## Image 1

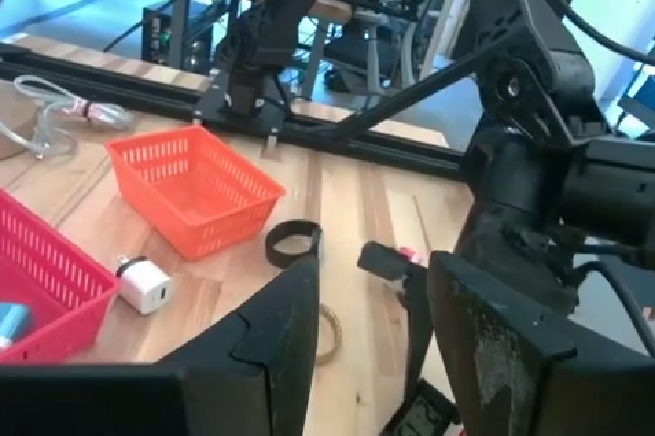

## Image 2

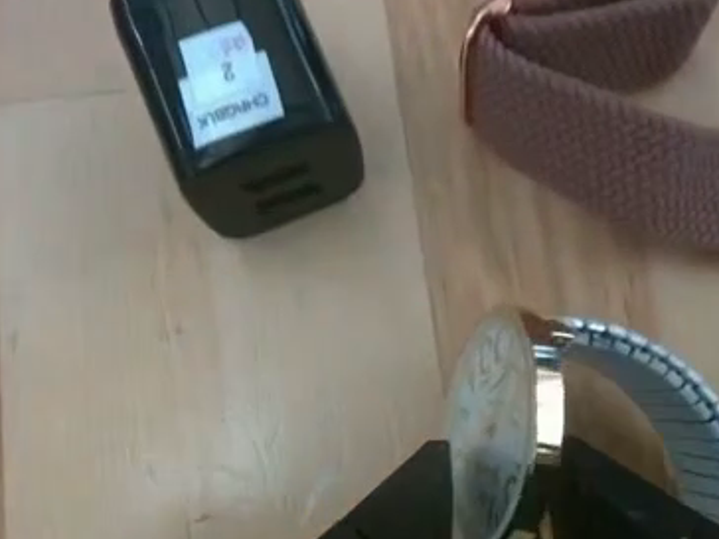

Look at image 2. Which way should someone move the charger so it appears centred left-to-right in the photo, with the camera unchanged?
right
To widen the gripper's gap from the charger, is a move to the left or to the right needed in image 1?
right
